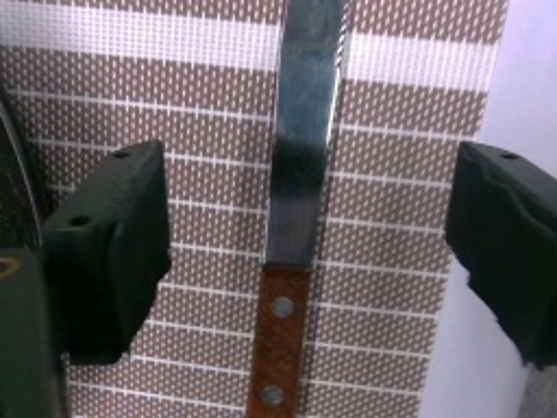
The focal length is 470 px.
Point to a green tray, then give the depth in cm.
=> There isn't a green tray in this view.
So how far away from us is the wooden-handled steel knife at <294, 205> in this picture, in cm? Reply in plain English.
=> 12.4 centimeters, roughly.
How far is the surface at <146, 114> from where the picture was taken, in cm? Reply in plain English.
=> It's 12.4 centimeters away.
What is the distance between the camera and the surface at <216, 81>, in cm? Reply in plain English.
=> Close to 12.1 centimeters.
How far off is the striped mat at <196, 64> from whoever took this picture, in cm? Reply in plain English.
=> I'd estimate 12.0 centimeters.
